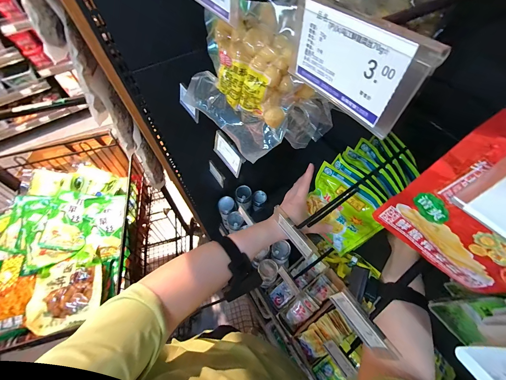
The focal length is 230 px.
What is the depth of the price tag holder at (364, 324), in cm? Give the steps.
Opposite edges: (340, 291), (394, 358)
Physical size ≈ 9.9 cm
Size in the image = sqrt((394 - 340)^2 + (358 - 291)^2) = 86 px
Distance from the camera = focal length * physical size / size in the image = 230 * 9.9 / 86 = 26.5 cm
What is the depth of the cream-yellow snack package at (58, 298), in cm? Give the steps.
Opposite edges: (26, 305), (100, 305)
Physical size ≈ 18.2 cm
Size in the image = 100 - 26 = 74 px
Distance from the camera = focal length * physical size / size in the image = 230 * 18.2 / 74 = 56.6 cm
